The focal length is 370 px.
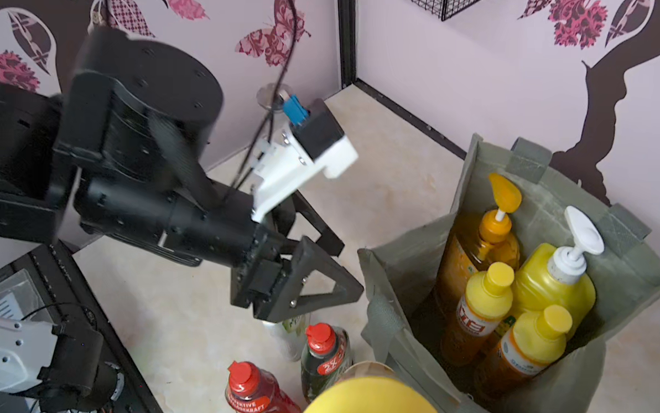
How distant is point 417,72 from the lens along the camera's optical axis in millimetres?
843

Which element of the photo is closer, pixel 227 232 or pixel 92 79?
pixel 92 79

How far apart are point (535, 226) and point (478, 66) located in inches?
15.74

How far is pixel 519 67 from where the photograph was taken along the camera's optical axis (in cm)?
65.0

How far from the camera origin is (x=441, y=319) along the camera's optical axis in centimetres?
56.7

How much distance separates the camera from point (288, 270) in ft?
0.93

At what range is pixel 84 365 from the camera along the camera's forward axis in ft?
1.57

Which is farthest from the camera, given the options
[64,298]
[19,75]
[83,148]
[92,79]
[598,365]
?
[64,298]

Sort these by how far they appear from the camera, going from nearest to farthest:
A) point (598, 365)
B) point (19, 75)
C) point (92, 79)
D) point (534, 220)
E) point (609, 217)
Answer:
point (92, 79)
point (598, 365)
point (609, 217)
point (534, 220)
point (19, 75)

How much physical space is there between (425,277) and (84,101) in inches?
15.72

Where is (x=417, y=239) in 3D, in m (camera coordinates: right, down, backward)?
(0.096, 0.034, -0.391)

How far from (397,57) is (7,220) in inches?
30.90

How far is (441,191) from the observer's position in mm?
754

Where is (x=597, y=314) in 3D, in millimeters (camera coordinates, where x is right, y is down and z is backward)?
(320, 120, -402)

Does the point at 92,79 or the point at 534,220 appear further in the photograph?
the point at 534,220

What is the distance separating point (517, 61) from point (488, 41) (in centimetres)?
6.5

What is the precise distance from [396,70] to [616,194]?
526 millimetres

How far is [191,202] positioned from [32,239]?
0.09 m

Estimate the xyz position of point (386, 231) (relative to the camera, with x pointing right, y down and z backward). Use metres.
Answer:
(0.112, 0.046, -0.705)

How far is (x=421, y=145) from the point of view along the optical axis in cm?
83.6

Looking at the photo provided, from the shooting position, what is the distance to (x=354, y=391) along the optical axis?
9.3 cm

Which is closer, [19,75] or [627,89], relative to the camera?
[627,89]

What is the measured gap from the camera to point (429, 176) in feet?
2.55
